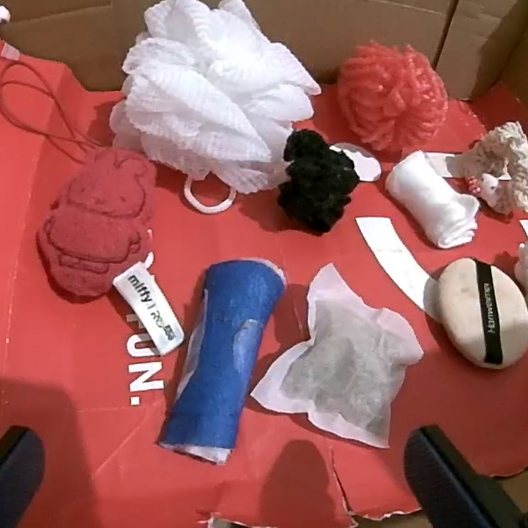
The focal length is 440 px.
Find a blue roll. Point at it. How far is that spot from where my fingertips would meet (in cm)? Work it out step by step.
Where the fingertips would meet: pixel (222, 419), depth ≈ 13.1 cm
Blue roll: pixel (226, 359), depth ≈ 14.9 cm
Ahead = object depth - fingertip depth = 14.9 - 13.1 = 1.8 cm
Right of the fingertips ≈ 0.1 cm
Down from the fingertips ≈ -1.6 cm
Total distance = √(ahead² + right² + down²) = √(1.8² + 0.1² + (-1.6)²) = 2.4 cm
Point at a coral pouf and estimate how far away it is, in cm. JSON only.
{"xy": [394, 99], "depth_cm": 19.1}
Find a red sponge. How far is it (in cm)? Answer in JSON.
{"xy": [94, 231], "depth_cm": 15.9}
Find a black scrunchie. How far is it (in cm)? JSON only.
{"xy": [315, 188], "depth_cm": 17.2}
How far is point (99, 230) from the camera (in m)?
0.16
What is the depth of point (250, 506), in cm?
13.0
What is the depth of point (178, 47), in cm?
16.8
